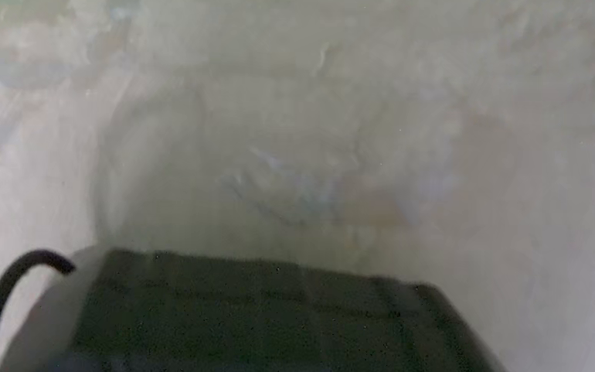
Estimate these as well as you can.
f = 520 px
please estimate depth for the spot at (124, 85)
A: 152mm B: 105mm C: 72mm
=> B
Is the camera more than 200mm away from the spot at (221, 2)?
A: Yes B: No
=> B
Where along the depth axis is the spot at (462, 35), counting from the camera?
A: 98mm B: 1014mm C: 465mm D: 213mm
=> A
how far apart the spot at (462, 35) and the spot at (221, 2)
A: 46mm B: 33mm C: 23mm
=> A
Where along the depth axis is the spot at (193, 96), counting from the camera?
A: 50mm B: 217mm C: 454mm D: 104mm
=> D
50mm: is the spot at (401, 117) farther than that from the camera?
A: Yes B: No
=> A
